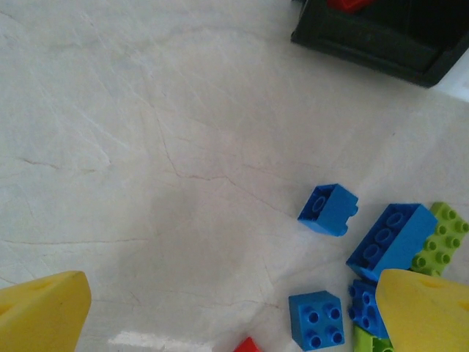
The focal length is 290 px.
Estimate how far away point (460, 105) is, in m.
0.260
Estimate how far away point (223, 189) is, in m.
0.213
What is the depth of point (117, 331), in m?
0.190
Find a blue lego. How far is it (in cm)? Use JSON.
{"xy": [315, 312], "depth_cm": 19.2}
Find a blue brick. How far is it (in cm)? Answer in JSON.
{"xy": [401, 230], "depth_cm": 20.2}
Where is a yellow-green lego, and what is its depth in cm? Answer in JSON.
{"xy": [432, 259], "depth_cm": 22.8}
